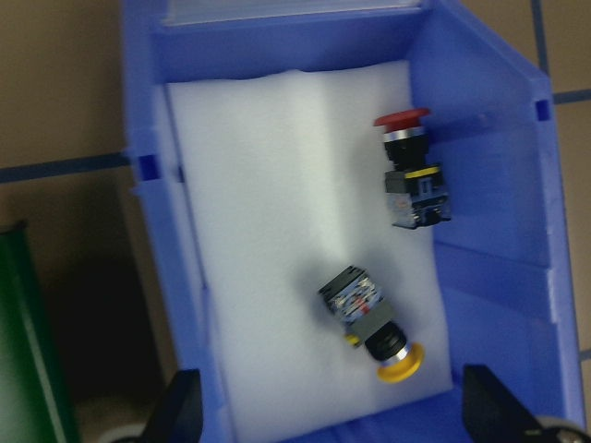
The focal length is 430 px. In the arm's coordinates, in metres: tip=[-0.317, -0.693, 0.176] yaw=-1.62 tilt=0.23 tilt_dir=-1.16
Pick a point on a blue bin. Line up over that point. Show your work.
Blue bin: at (501, 251)
Where the gripper would land: (272, 303)
Offset right in the picture ~ 0.129 m
Offset up in the picture ~ 0.036 m
Picture right, in the arm's axes = (cos(yaw), sin(yaw)) = (cos(-1.62), sin(-1.62)) = (-0.049, -0.999)
Picture up, in the arm's axes = (-sin(yaw), cos(yaw)) = (0.999, -0.049)
Move = offset right * picture right + offset up * picture up = 0.129 * (-0.049, -0.999) + 0.036 * (0.999, -0.049) = (0.030, -0.131) m
Goal = tip + move = (-0.317, -0.693) + (0.030, -0.131) = (-0.287, -0.824) m
Distance to move = sqrt(0.030**2 + (-0.131)**2) = 0.134 m
Lined up before moving (within 0.02 m)? 0.134 >= 0.02, so no
